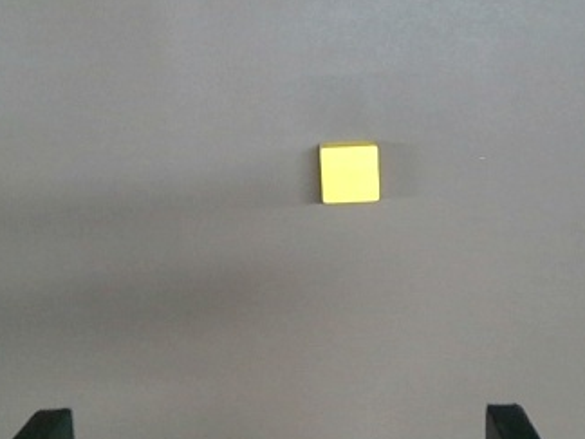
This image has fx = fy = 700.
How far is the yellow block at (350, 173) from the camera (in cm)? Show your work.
Actual size ≈ 5.6 cm
Edge pixels: (318, 173), (381, 173)
Size in the image = 381 - 318 = 63 px
Depth = focal length · actual size / size in the image = 700 · 5.6 / 63 = 62.2 cm
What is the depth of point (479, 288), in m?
0.685
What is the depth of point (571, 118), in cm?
66.4
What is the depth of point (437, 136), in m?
0.665
